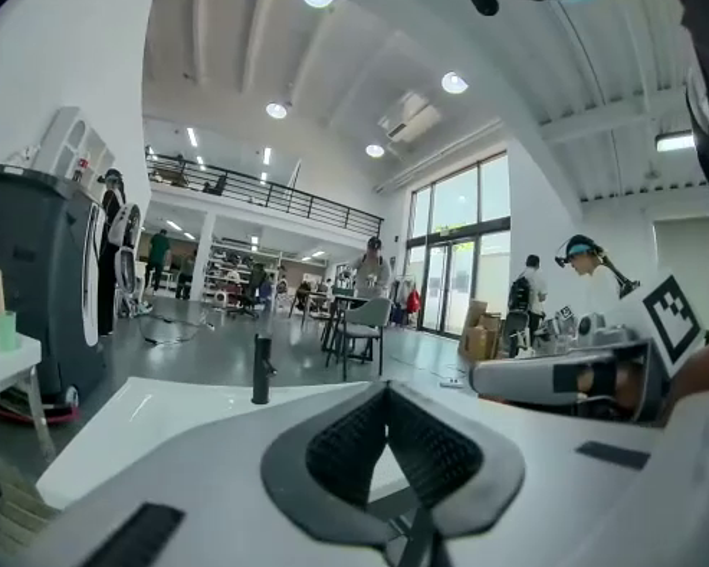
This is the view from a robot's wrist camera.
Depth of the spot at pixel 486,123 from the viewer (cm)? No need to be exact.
360 centimetres

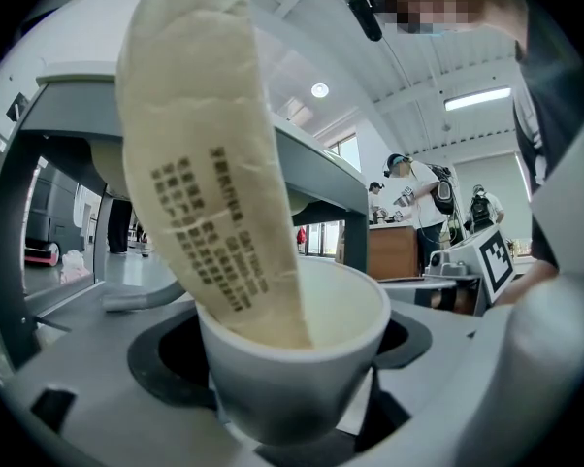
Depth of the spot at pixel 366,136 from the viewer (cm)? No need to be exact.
370 centimetres

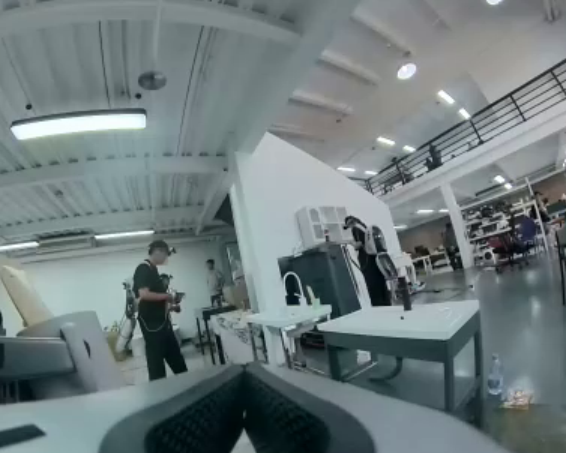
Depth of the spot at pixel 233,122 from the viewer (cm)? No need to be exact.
244 centimetres

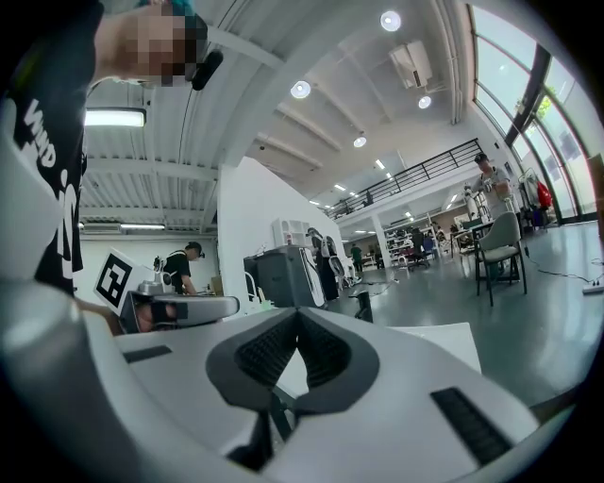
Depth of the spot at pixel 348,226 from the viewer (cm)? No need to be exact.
693 centimetres

